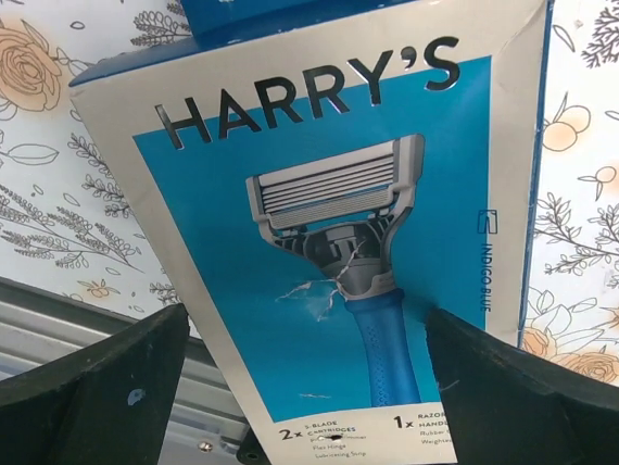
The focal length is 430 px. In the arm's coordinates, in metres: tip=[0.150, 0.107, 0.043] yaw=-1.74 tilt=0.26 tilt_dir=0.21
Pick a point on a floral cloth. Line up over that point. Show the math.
Floral cloth: at (54, 227)
Spot straight below the gripper: (306, 316)
Error right in the picture ≈ -0.111 m
Error up in the picture ≈ 0.009 m
Picture right, in the arm's axes = (cos(yaw), sin(yaw)) = (cos(-1.74), sin(-1.74)) = (-0.168, -0.986)
Picture up, in the arm's axes = (-sin(yaw), cos(yaw)) = (0.986, -0.168)
Move = error right · picture right + error up · picture up = -0.111 · (-0.168, -0.986) + 0.009 · (0.986, -0.168) = (0.028, 0.108) m
New position = tip + move = (0.150, 0.107) + (0.028, 0.108) = (0.178, 0.215) m
Length of the move = √(0.028² + 0.108²) = 0.112 m
Lined up before moving (within 0.02 m)? 0.112 ≥ 0.02, so no
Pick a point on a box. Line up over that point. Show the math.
Box: at (325, 176)
Spot straight below the gripper: (306, 316)
Error right in the picture ≈ 0.006 m
Error up in the picture ≈ 0.056 m
Picture right, in the arm's axes = (cos(yaw), sin(yaw)) = (cos(-1.74), sin(-1.74)) = (-0.168, -0.986)
Picture up, in the arm's axes = (-sin(yaw), cos(yaw)) = (0.986, -0.168)
Move = error right · picture right + error up · picture up = 0.006 · (-0.168, -0.986) + 0.056 · (0.986, -0.168) = (0.054, -0.015) m
New position = tip + move = (0.150, 0.107) + (0.054, -0.015) = (0.204, 0.092) m
Length of the move = √(0.054² + (-0.015)²) = 0.056 m
Lined up before moving (within 0.02 m)? 0.056 ≥ 0.02, so no
